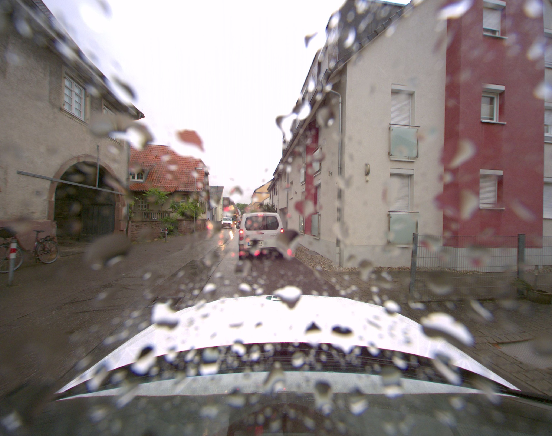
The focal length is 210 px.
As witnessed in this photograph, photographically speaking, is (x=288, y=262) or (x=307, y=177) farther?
(x=307, y=177)

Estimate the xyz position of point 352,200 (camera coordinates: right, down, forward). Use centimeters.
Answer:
(234, -52, 670)

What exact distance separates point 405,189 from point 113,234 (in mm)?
13198

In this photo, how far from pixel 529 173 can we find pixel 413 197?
403cm

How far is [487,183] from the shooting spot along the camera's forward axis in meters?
6.99

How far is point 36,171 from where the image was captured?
6.22 metres

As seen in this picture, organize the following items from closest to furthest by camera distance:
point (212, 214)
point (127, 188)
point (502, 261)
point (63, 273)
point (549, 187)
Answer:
point (63, 273), point (502, 261), point (549, 187), point (127, 188), point (212, 214)

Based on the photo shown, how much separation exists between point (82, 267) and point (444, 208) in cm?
1149

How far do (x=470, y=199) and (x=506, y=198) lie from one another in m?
1.35

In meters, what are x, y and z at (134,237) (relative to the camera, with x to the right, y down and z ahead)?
(-8.28, 1.14, 11.75)

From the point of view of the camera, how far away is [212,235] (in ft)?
61.3

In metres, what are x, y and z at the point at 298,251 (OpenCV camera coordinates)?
(0.91, 1.68, 10.11)

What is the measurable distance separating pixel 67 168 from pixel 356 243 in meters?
10.3

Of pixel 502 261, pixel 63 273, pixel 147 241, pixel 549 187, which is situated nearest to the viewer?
pixel 63 273

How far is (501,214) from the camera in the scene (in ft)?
22.5

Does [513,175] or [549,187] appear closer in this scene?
[513,175]

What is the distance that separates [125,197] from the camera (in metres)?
11.0

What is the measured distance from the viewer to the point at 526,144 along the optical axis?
23.0ft

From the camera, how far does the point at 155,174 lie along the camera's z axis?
21625mm

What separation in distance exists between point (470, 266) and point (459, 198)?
2182 millimetres

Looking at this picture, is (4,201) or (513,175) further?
(513,175)

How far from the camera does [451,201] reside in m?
6.86

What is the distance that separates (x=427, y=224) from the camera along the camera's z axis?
23.3 ft
